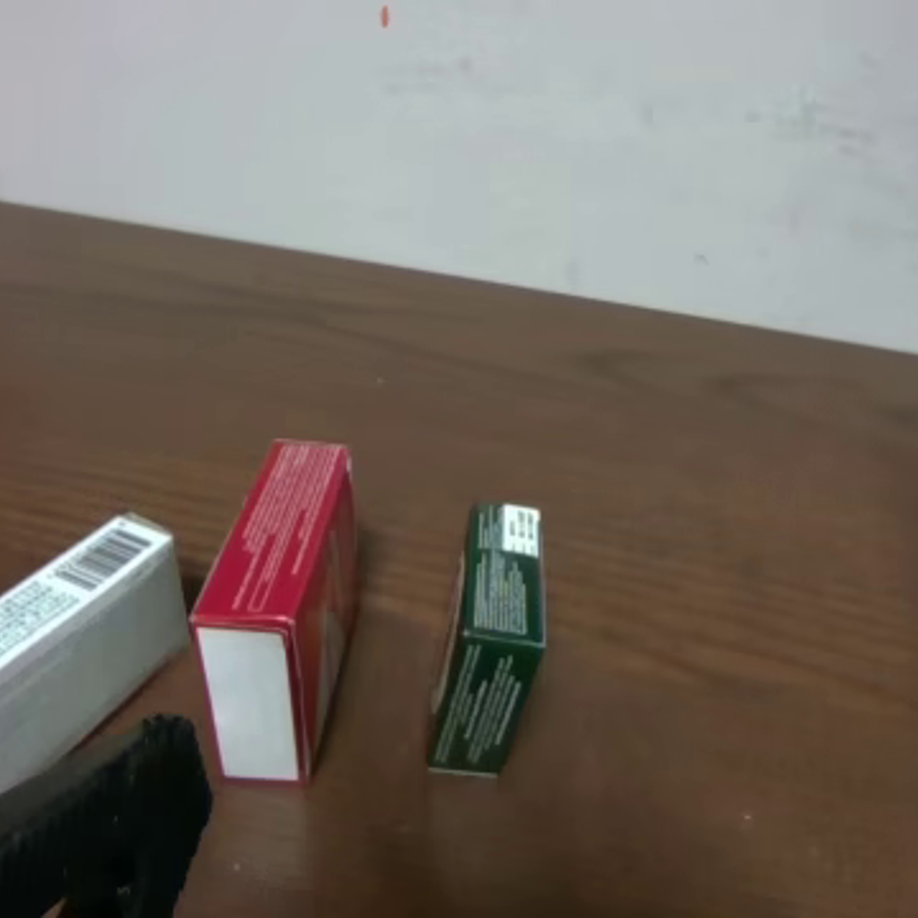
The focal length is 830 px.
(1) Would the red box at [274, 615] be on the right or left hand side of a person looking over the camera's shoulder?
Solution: left
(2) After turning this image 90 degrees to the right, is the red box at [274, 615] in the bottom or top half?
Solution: top
